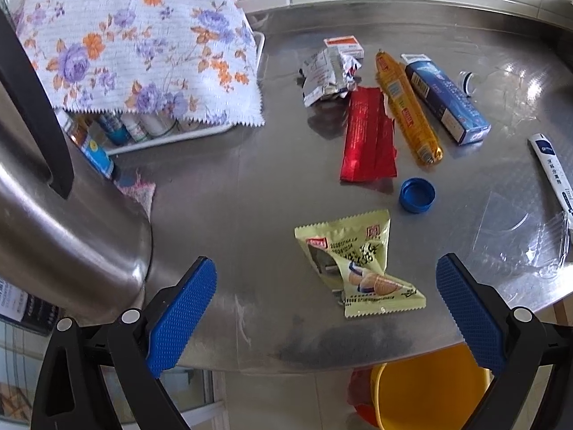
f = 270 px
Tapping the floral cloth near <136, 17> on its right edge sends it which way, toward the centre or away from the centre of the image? away from the centre
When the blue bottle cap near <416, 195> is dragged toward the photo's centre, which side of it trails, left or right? right
